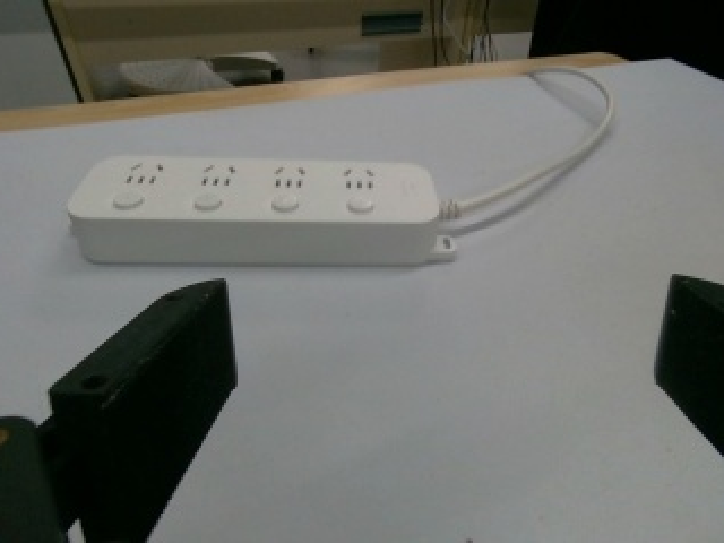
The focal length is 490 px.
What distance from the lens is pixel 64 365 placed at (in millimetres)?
230

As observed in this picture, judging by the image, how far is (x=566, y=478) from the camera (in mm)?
194

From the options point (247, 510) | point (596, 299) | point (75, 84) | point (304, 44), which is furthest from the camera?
point (304, 44)

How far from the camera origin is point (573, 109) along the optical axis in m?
0.481

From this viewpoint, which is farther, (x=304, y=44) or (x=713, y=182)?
(x=304, y=44)

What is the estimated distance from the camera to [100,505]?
0.209 ft

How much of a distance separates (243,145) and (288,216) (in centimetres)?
15.1

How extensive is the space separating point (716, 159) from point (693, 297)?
434 millimetres

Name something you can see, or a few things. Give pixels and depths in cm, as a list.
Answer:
- power strip (254, 209): 27.3 cm

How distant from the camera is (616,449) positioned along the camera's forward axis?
0.205m

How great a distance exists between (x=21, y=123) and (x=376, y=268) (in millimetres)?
368

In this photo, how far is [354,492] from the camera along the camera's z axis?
18.9 centimetres

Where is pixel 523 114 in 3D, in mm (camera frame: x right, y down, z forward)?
(157, -152, 466)

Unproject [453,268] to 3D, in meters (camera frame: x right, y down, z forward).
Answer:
(0.055, -0.002, 0.291)

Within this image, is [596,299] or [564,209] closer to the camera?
[596,299]

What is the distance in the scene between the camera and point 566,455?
0.202 m

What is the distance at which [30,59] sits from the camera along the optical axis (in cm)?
123.7

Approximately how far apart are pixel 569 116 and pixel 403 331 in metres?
0.336
